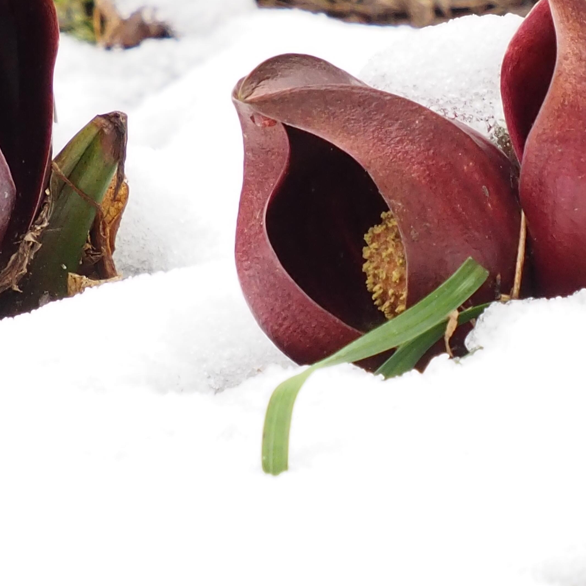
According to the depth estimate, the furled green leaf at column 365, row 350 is 48.4 cm from the camera.
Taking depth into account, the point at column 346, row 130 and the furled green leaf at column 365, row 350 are 6.0 cm apart.
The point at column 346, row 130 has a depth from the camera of 50.0 cm.
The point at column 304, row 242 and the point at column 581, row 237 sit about 8.4 cm from each other.
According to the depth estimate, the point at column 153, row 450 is 48.4 cm from the camera.
